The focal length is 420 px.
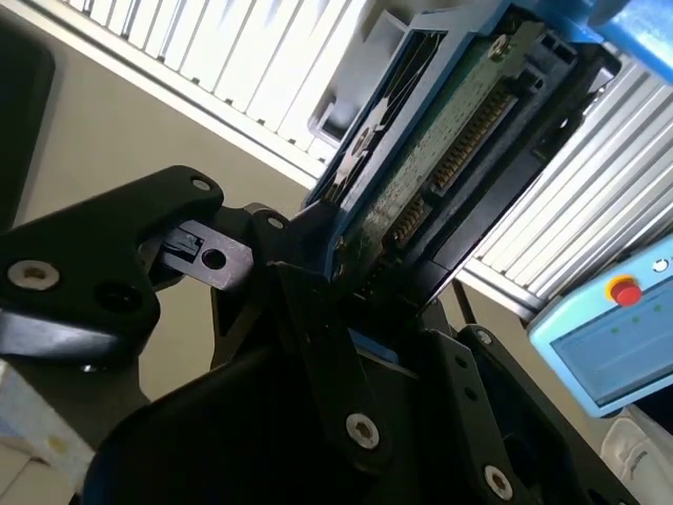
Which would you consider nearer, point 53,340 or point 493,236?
point 53,340

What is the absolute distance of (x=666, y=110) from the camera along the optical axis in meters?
0.433

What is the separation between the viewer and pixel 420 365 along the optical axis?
102 millimetres

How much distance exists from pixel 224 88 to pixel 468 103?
1.362 ft

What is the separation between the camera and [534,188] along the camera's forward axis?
48.2cm

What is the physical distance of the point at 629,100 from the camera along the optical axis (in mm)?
430

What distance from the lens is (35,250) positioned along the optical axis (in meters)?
0.069

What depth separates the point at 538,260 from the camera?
52.8 centimetres

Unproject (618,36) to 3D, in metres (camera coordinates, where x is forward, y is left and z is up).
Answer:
(0.074, -0.051, 0.039)

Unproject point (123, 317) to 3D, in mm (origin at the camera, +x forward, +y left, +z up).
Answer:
(67, 34, -11)

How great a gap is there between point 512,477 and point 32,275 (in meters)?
0.088

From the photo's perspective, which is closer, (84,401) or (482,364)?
(84,401)

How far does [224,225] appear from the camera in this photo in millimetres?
110

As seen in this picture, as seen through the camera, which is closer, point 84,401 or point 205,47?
point 84,401

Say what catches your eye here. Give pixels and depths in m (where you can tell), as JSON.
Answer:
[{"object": "red button", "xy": [627, 293], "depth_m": 0.481}, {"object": "blue bracket", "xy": [364, 158]}, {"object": "green circuit board", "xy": [426, 169], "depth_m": 0.107}, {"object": "disk", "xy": [478, 116], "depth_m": 0.098}]

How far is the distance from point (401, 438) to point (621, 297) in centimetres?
51.9

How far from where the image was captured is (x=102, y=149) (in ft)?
4.440

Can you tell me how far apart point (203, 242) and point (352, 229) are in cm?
4.8
